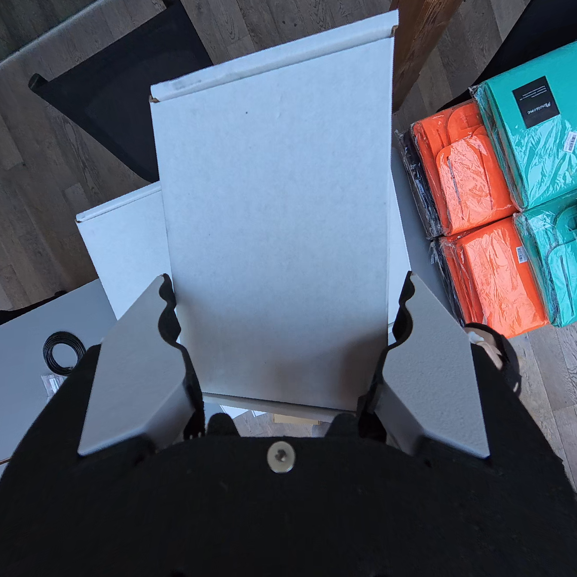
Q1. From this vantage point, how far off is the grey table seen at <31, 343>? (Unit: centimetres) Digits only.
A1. 107

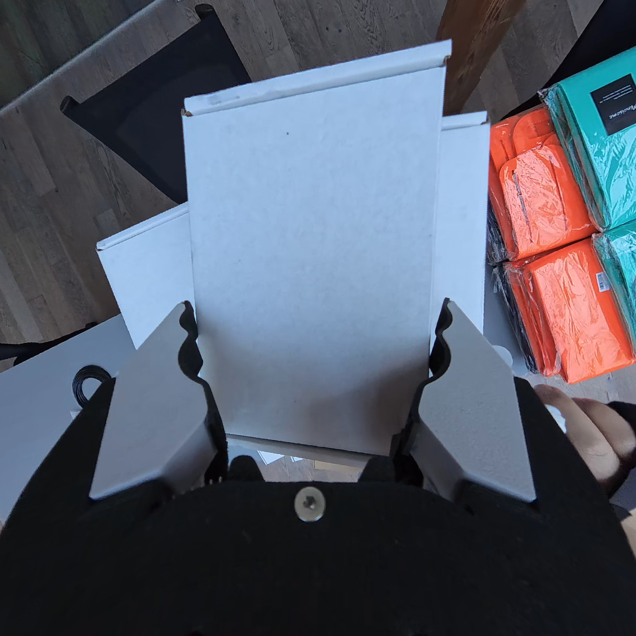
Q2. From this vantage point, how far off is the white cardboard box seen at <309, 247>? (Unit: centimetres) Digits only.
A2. 11

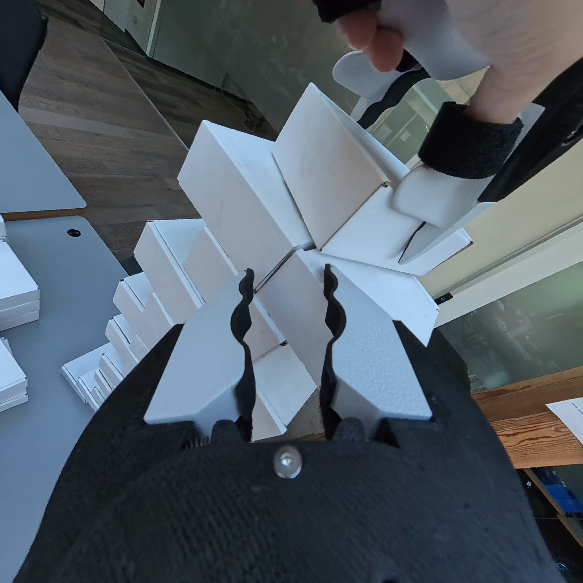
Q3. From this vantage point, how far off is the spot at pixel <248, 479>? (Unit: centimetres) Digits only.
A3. 5

